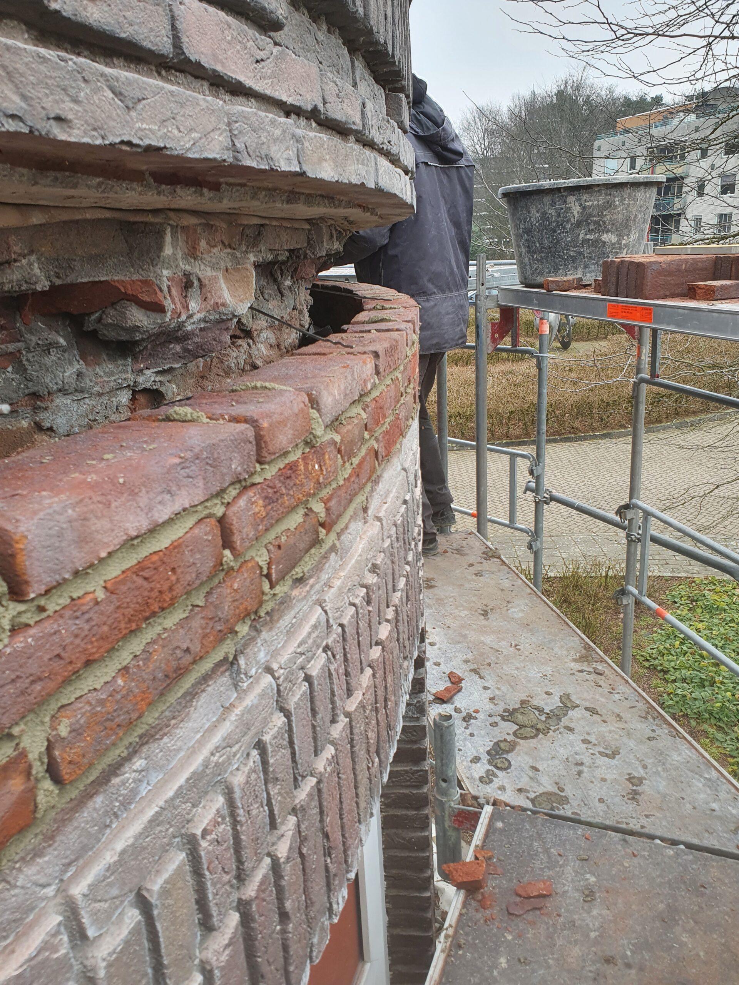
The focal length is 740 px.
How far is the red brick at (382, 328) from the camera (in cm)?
111.1
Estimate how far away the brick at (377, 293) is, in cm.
193.3
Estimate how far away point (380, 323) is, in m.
1.224
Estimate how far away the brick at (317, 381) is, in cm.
75.1
